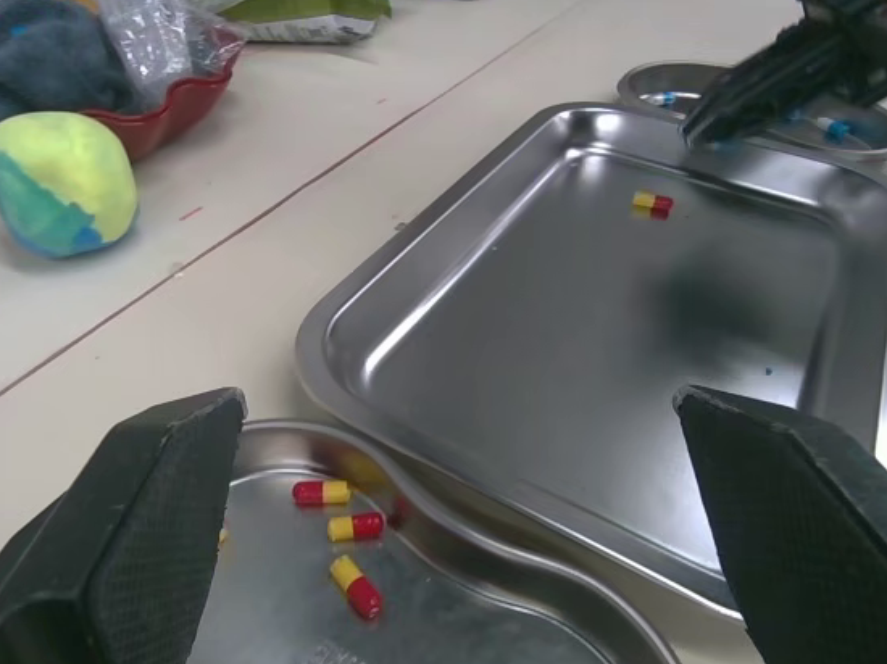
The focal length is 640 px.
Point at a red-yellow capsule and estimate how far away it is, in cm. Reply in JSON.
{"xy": [357, 587], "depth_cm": 18.9}
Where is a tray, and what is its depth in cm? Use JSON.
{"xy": [513, 342], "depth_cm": 27.5}
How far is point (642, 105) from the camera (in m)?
0.434
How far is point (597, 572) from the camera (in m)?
0.184
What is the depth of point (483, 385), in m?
0.256
